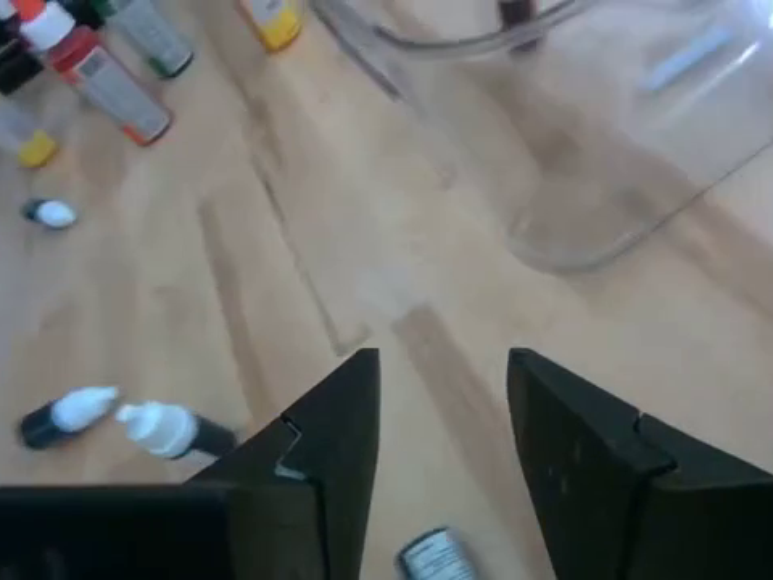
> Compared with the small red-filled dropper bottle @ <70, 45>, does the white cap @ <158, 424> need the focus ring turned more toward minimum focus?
yes
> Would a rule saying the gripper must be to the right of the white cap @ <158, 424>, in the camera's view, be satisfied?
yes
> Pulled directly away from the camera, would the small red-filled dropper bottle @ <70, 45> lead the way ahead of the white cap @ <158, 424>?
yes
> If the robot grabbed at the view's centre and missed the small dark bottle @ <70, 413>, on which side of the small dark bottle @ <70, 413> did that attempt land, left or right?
right
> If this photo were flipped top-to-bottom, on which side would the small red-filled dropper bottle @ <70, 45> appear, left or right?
left
